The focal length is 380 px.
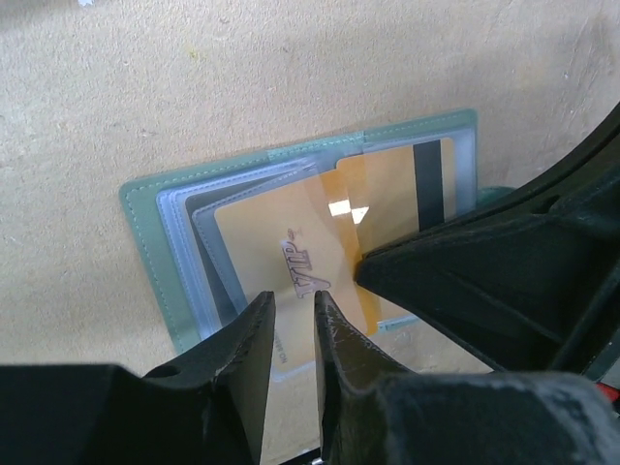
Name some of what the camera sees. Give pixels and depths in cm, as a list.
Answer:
- orange-tan credit card (271, 242): 16.9 cm
- card holder (145, 208): 14.7 cm

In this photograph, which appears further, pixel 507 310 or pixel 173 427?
pixel 507 310

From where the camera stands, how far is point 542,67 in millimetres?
192

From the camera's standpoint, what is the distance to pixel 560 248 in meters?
0.120

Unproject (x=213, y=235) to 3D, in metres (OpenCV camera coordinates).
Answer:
(-0.043, 0.000, 0.160)

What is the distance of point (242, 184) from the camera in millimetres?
157

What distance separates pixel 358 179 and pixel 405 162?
0.080 ft

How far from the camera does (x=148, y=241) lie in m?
0.151

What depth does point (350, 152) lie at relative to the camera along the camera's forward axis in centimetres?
16.8

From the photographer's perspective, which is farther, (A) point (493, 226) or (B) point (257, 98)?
(B) point (257, 98)

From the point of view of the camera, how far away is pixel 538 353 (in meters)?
0.136

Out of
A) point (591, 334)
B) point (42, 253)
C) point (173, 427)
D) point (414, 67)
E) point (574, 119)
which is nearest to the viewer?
point (173, 427)

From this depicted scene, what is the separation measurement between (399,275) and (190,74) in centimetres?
11.3

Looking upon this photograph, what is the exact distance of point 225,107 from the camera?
14.7 cm

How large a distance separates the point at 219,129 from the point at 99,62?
0.045 metres

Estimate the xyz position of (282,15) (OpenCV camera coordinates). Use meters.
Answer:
(-0.013, -0.085, 0.144)

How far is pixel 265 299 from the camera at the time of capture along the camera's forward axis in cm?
12.9

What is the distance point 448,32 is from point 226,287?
0.500ft
